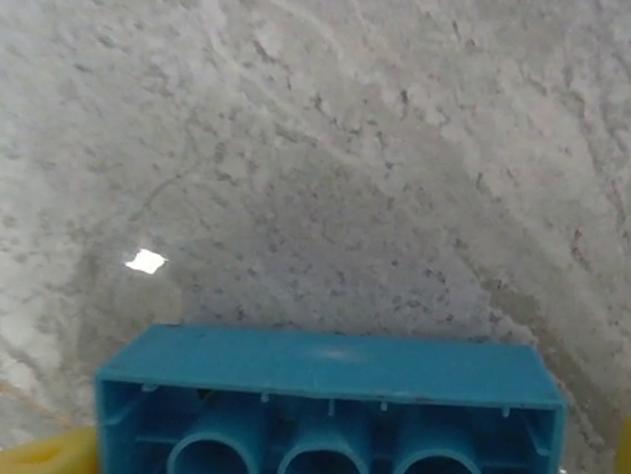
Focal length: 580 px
the loose light-blue brick @ [330, 442] ↔ the point at [168, 144] distance: 5.4 centimeters
depth to the point at [565, 103]: 8.7 centimeters
the point at [283, 50] distance from lens: 9.2 centimeters
estimated depth of the loose light-blue brick @ [330, 442]: 8.0 centimeters
depth to the point at [355, 156]: 9.4 centimeters
straight-line distance the point at [225, 33] to the point at [283, 50]: 1.0 centimeters
